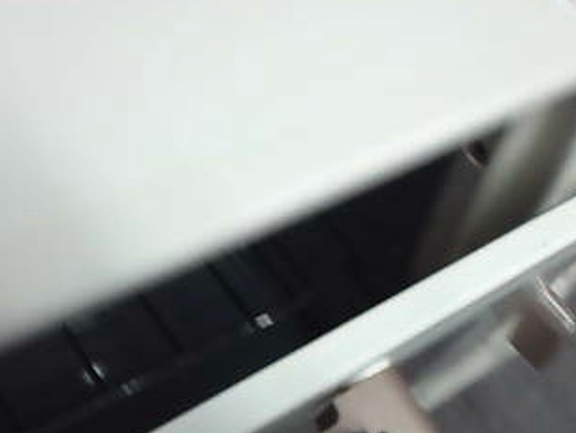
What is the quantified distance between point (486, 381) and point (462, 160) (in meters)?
0.171

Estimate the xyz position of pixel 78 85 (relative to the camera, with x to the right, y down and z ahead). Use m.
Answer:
(-0.028, -0.017, 0.121)

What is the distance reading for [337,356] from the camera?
0.132 meters

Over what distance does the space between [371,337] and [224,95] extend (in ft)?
0.145

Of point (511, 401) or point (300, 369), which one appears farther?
point (511, 401)

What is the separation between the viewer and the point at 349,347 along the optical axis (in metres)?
0.134

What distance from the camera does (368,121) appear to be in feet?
0.419

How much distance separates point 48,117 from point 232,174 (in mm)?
25

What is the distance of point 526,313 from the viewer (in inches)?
8.68

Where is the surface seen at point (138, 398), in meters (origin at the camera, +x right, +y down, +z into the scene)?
(-0.041, 0.050, 0.236)

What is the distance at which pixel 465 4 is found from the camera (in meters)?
0.145

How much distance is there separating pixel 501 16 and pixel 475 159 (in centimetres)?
4.4

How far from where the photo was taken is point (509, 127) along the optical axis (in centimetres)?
17.1

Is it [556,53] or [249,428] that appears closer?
[249,428]

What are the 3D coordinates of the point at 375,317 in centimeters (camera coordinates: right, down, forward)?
(1.4, 1.6, 13.8)

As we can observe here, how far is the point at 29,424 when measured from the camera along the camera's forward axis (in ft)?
0.752

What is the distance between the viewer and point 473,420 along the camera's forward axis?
32.4 centimetres

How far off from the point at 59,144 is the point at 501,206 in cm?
11.6

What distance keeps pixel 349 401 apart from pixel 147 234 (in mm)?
53

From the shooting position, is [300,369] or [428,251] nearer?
[300,369]

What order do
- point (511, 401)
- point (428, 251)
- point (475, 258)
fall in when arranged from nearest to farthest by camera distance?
point (475, 258) → point (428, 251) → point (511, 401)

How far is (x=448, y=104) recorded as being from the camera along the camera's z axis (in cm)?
13.3

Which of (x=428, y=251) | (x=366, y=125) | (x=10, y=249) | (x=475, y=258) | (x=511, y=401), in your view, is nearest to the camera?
(x=10, y=249)
